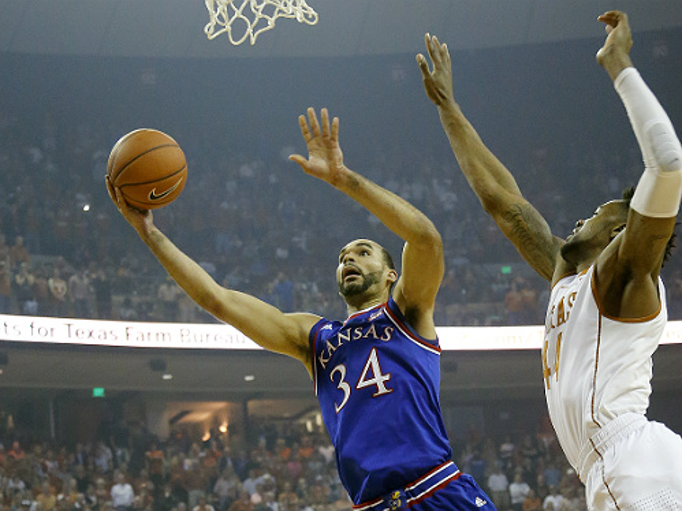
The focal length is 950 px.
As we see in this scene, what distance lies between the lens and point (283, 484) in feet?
47.7

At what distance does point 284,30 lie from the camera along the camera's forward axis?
821 inches

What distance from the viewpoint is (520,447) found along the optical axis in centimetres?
1631

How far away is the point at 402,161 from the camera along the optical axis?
2088 cm

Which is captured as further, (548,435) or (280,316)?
(548,435)

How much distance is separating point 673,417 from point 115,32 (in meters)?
13.8

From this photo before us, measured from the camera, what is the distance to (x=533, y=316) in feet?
52.1

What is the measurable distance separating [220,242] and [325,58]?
627 centimetres

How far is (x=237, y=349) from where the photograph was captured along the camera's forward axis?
50.3 feet

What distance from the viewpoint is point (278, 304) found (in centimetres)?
1597

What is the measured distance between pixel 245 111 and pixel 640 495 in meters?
19.6

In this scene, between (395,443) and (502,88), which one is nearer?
(395,443)

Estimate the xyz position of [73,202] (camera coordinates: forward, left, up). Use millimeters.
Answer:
(16937, 4738, 931)

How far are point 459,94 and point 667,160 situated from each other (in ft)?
66.2

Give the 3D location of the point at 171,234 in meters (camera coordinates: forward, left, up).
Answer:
(17.37, 3.08, 0.39)

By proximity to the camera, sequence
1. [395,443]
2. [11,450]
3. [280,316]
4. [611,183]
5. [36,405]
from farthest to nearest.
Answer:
[611,183]
[36,405]
[11,450]
[280,316]
[395,443]

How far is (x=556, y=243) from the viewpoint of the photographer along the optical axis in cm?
353

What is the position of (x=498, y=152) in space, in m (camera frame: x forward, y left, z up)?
(21.42, -3.56, 2.34)

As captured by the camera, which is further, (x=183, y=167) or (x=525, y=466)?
(x=525, y=466)

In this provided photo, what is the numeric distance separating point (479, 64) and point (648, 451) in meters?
20.2

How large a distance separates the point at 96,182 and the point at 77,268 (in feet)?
10.3

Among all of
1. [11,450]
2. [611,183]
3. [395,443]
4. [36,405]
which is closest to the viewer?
[395,443]

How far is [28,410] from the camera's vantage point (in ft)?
53.1
